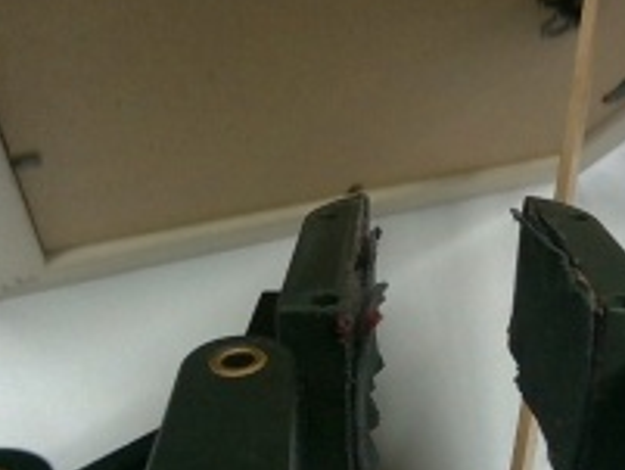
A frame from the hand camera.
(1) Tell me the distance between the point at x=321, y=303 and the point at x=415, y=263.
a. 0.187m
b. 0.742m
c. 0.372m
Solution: a
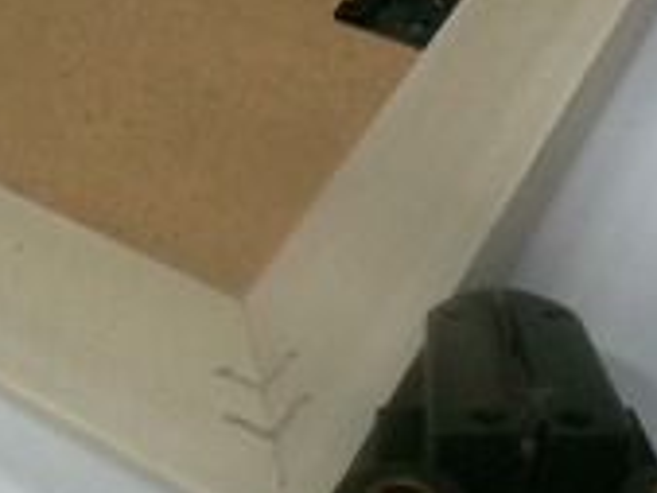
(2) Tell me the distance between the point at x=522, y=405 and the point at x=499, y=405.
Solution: 0.003m
